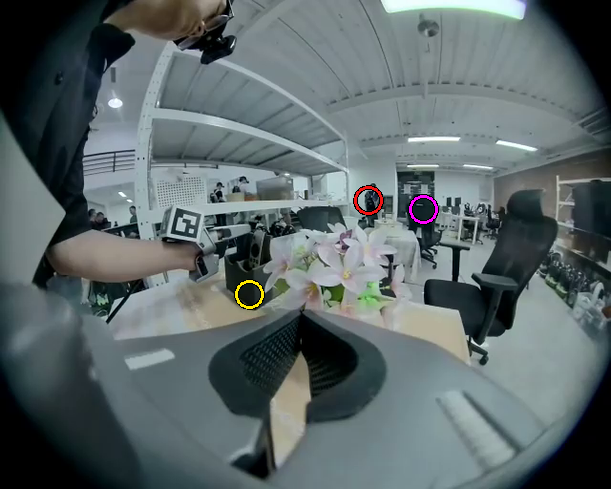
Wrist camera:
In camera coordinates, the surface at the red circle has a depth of 3.68 metres.
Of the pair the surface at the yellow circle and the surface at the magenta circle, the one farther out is the surface at the magenta circle.
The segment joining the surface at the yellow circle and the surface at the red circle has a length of 4.06 metres.
